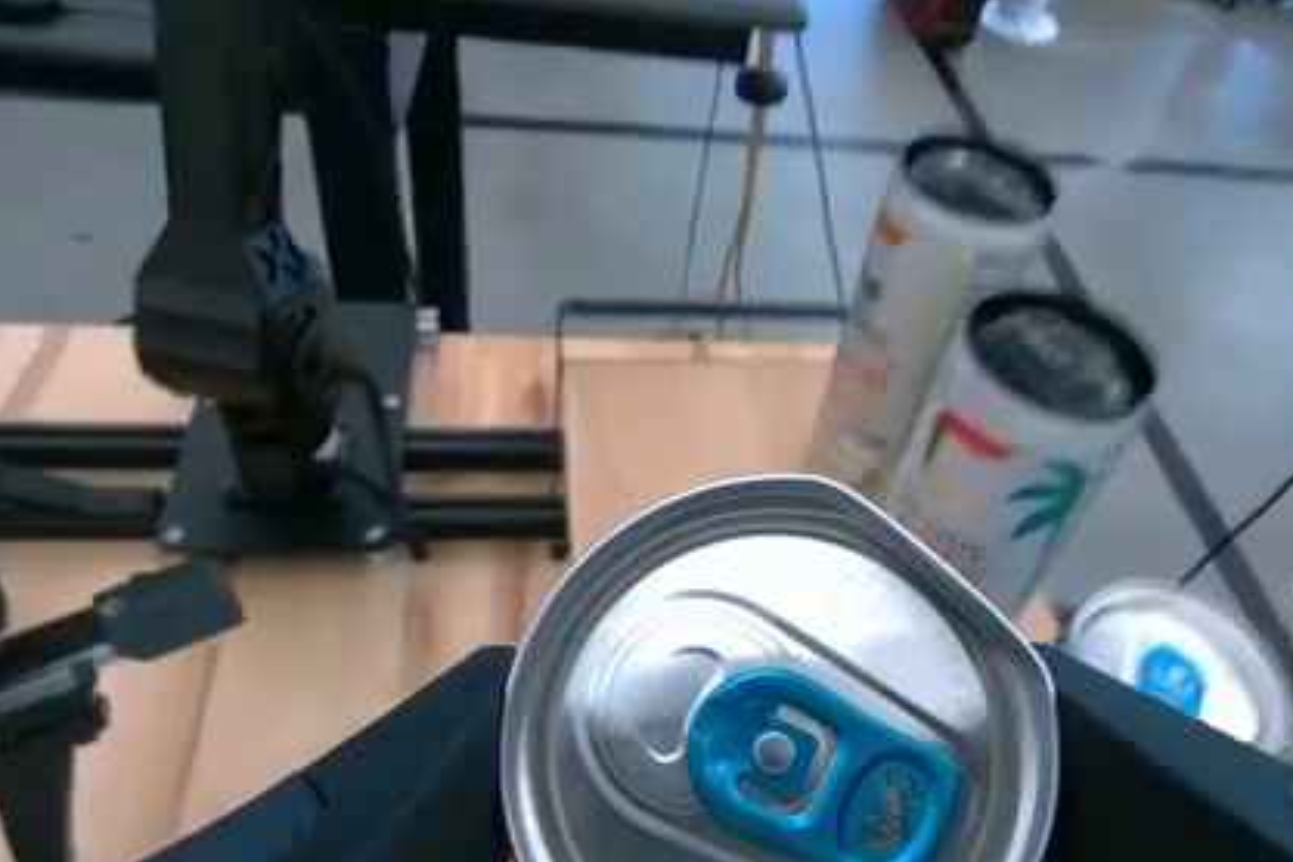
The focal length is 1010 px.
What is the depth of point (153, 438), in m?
0.593
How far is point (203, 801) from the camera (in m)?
0.471
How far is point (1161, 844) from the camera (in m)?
0.075
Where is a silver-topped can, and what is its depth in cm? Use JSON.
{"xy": [1155, 634], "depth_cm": 24.5}
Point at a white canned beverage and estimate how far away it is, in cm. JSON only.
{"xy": [1030, 423], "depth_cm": 26.8}
